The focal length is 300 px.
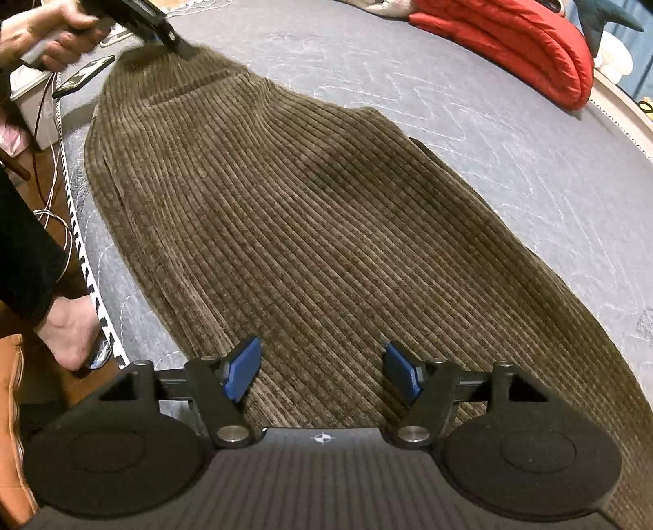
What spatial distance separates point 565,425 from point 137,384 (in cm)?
11.5

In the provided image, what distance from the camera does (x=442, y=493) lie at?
0.040 m

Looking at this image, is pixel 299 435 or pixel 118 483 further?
pixel 299 435

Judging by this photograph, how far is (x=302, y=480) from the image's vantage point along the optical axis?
0.046m

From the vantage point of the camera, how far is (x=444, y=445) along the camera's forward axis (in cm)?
5.3

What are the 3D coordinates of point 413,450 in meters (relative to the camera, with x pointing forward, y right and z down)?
(0.055, 0.019, 0.037)

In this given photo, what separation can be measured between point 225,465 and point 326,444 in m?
0.021

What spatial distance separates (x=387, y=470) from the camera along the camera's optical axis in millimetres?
48

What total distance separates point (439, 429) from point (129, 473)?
6.6cm

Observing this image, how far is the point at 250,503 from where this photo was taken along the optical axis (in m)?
0.039

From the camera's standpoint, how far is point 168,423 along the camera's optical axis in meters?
0.057

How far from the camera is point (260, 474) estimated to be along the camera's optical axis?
46 mm

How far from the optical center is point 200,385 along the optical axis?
0.078m

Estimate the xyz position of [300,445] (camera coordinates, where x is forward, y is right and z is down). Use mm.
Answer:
(56, -5, 36)

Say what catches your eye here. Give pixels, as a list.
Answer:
- mattress (509, 114)
- pants (306, 212)
- red blanket (518, 44)

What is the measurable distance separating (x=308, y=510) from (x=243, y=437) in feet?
0.079
